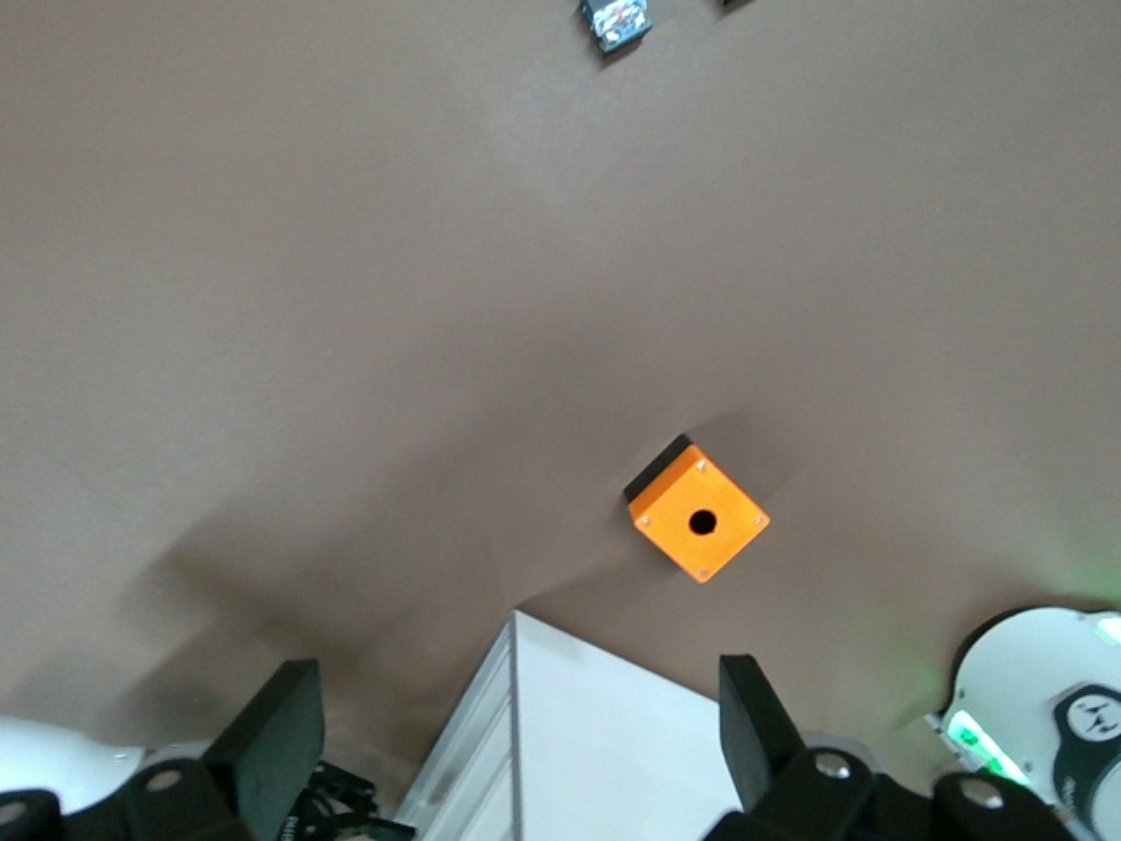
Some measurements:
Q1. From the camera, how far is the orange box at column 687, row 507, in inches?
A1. 19.8 in

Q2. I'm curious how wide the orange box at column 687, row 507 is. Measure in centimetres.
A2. 9.5 cm

